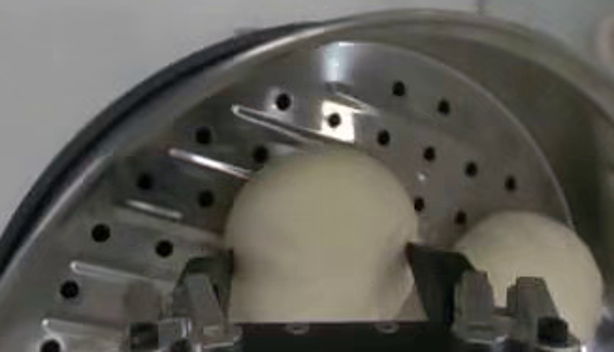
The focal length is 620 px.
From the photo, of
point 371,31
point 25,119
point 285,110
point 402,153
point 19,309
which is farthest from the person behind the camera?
point 25,119

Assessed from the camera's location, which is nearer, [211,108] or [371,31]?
[371,31]

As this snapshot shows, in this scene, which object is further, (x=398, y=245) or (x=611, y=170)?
(x=611, y=170)

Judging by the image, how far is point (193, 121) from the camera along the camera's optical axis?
0.239 m

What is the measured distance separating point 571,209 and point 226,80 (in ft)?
0.685

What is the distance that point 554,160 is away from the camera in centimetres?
30.5

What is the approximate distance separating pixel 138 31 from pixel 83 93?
5.0 cm

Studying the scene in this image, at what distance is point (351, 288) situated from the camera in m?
0.232

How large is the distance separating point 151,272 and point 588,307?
197 mm

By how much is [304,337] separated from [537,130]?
18.3cm

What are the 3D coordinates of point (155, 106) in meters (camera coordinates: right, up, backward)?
(-0.044, 0.021, -0.181)

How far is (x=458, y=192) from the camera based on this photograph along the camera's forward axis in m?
0.294

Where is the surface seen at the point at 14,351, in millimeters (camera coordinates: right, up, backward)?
(-104, -62, -223)

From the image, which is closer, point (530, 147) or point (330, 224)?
point (330, 224)

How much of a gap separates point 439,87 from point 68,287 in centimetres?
17.6

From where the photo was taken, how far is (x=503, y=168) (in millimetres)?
300

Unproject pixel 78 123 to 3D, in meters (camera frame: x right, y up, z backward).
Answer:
(-0.137, 0.032, -0.367)

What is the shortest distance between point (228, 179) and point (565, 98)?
14.0 cm

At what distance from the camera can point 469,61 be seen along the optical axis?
27.1cm

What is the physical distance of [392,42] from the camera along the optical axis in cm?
26.2

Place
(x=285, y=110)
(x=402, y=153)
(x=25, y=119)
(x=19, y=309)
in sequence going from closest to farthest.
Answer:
(x=19, y=309) → (x=285, y=110) → (x=402, y=153) → (x=25, y=119)

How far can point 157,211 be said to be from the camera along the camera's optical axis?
0.240 m

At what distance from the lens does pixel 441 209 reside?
29.2 centimetres
